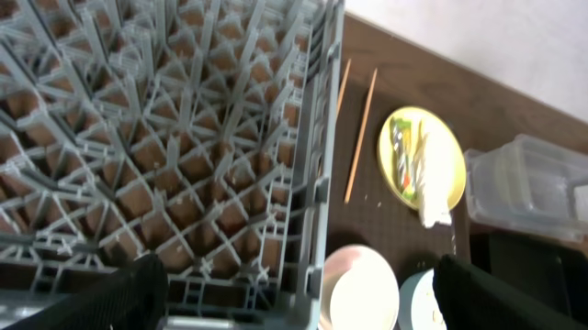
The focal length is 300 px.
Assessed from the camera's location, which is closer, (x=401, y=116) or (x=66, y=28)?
(x=66, y=28)

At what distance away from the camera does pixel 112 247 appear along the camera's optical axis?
0.998ft

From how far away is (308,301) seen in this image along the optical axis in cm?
29.0

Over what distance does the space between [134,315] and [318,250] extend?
233 mm

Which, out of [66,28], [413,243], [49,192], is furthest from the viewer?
[413,243]

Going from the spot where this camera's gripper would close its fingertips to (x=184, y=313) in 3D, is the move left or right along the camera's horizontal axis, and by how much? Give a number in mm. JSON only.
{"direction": "left", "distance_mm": 115}

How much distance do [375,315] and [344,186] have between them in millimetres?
176

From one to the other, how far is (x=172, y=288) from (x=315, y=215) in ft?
0.558

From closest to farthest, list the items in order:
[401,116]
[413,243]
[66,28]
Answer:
1. [66,28]
2. [413,243]
3. [401,116]

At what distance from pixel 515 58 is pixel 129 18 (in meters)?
0.715

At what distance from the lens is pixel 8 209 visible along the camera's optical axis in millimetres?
278

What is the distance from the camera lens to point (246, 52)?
395 millimetres

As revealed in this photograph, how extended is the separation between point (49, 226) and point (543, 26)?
0.800 m

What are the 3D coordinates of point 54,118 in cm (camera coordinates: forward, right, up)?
(26.8, -22.0, 4.2)

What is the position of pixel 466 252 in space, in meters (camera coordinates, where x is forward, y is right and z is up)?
(0.494, 0.284, -0.146)

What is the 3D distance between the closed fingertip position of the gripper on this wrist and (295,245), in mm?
263

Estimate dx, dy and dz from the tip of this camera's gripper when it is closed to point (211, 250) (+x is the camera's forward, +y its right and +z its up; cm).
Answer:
(24.5, -9.6, -6.4)

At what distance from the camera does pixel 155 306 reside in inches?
3.51

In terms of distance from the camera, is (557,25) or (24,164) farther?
(557,25)

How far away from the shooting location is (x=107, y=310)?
6.8 cm

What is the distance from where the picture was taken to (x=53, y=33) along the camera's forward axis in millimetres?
343

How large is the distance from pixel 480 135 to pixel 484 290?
2.096 ft

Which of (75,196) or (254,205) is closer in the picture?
(75,196)

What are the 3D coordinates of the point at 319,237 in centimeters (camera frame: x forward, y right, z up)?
(30.3, 2.3, -7.4)

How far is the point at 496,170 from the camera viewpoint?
1.683ft

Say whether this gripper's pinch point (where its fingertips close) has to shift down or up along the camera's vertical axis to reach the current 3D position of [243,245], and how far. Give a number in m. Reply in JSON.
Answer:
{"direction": "down", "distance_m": 0.062}

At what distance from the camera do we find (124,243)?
0.308m
